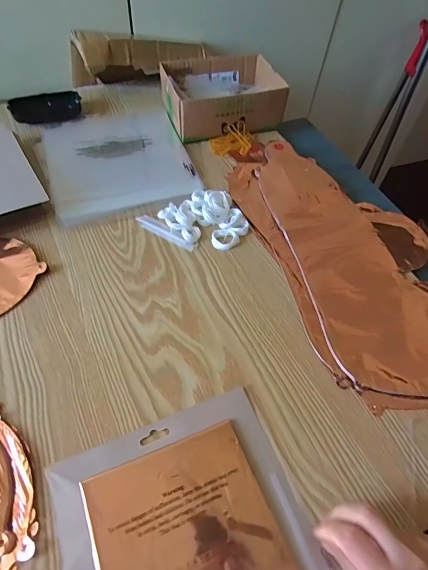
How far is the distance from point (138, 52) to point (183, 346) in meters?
0.558

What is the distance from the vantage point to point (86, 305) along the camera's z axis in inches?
16.87

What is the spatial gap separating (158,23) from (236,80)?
359 mm

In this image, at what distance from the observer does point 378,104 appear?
119.3cm

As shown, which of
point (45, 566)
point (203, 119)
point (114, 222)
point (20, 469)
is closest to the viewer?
point (45, 566)

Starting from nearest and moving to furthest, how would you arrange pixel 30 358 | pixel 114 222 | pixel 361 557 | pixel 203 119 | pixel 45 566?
1. pixel 361 557
2. pixel 45 566
3. pixel 30 358
4. pixel 114 222
5. pixel 203 119

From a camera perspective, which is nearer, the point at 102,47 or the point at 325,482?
the point at 325,482

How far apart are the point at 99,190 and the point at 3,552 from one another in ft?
1.402

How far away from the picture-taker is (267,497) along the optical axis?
322 mm

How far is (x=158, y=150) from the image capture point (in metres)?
0.588

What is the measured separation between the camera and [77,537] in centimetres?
30.1

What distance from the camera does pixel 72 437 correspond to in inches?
13.64

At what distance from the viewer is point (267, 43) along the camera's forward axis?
87.9 centimetres

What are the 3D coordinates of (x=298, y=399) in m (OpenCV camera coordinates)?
(0.087, 0.117, 0.380)

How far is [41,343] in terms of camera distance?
15.73 inches

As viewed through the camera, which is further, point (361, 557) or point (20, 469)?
point (20, 469)

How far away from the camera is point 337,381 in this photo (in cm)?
39.0

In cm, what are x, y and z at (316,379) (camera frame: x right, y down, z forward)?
(10.8, 10.0, 39.2)

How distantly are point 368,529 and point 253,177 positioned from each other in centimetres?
44.9

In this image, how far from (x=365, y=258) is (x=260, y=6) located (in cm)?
68.3

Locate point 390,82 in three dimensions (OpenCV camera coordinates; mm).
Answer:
(533, -613, 1124)

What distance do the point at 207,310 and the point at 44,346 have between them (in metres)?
0.181

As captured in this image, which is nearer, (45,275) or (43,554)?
(43,554)
